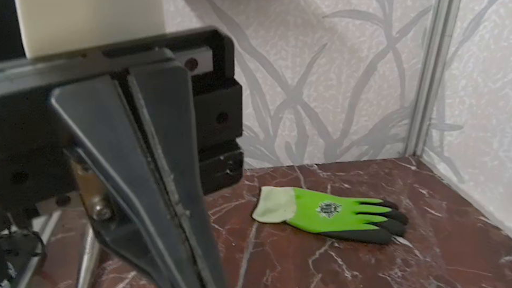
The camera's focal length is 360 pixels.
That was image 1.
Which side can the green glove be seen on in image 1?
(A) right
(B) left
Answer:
(A) right
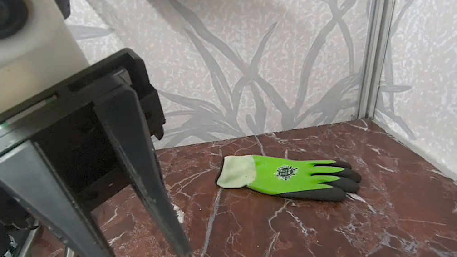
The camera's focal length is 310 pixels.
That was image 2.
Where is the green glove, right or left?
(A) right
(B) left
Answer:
(A) right
